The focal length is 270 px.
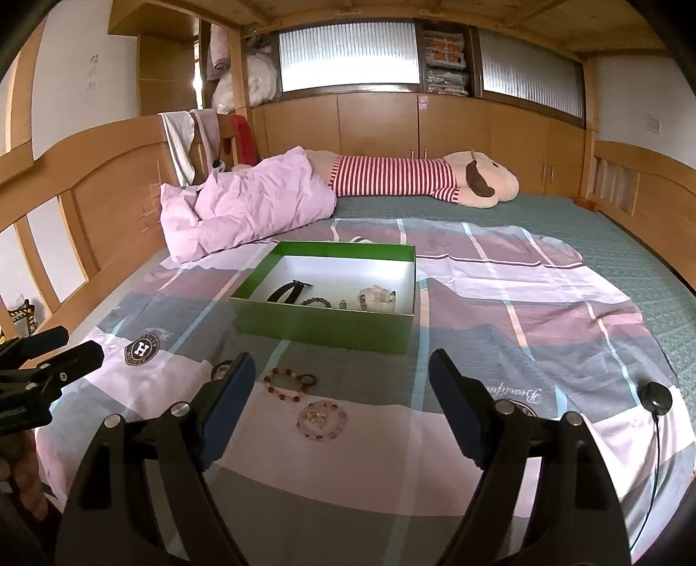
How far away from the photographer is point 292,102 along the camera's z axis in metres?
1.09

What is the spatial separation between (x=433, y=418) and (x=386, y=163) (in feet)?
3.36

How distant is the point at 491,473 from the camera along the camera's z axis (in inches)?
1.81

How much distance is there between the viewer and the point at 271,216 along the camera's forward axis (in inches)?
28.40

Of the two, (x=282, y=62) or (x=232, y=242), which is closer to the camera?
(x=232, y=242)

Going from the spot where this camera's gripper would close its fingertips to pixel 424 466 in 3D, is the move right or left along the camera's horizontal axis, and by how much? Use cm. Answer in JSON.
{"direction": "right", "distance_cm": 8.3}

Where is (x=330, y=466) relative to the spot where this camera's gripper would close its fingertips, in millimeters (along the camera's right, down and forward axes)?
(-15, 155, 105)

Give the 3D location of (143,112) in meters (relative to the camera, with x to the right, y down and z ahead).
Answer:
(-1.600, -1.363, 1.344)

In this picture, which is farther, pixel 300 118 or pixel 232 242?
pixel 300 118

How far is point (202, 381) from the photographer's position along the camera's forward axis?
0.33 m

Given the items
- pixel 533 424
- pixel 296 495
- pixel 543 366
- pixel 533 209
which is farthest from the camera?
pixel 533 209

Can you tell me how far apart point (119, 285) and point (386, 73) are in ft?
4.65

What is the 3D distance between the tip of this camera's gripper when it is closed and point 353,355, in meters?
0.25

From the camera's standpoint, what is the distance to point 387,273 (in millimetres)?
518

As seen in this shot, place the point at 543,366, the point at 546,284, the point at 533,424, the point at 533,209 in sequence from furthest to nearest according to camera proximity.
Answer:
the point at 533,209, the point at 546,284, the point at 543,366, the point at 533,424

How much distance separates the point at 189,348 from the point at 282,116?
1.20 m

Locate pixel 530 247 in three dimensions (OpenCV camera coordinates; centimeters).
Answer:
(51.2, -10.1, 60.4)

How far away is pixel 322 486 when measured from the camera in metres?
0.21

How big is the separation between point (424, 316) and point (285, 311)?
0.22 meters

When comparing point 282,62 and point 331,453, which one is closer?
point 331,453

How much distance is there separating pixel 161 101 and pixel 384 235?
2.29m

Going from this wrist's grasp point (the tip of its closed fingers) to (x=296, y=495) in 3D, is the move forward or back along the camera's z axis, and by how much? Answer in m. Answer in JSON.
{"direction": "forward", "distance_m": 0.076}

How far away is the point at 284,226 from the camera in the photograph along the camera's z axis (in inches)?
29.57

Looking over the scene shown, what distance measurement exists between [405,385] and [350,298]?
20.5 centimetres

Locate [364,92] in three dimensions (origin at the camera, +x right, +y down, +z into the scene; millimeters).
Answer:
(97, -911, 1036)

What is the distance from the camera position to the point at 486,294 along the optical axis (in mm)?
461

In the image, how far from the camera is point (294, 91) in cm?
111.6
